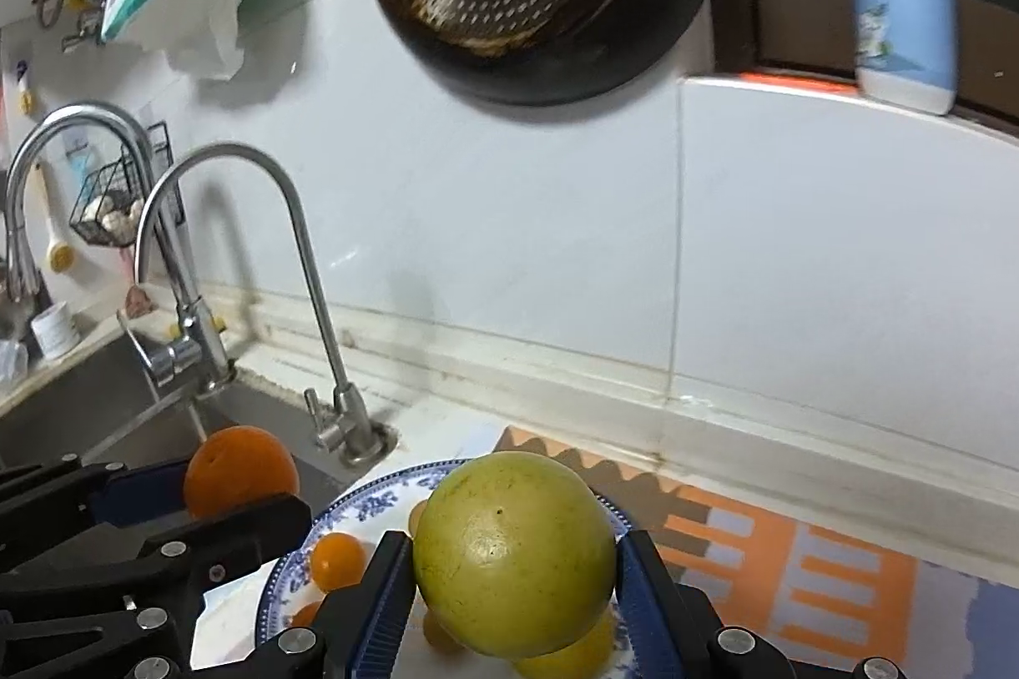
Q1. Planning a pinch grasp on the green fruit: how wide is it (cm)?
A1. roughly 4 centimeters

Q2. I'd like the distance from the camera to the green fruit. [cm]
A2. Around 10 centimeters.

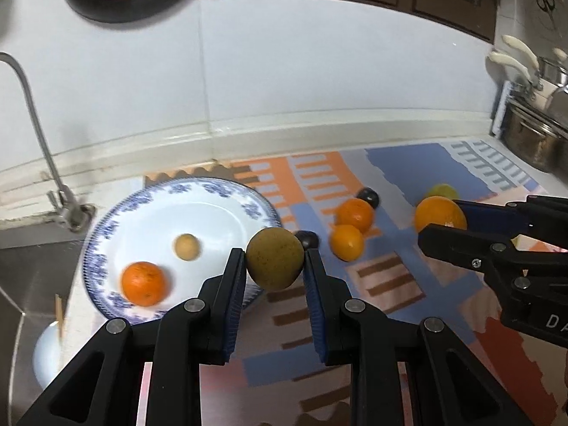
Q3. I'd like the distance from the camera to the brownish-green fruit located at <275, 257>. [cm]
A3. Around 11 centimeters.

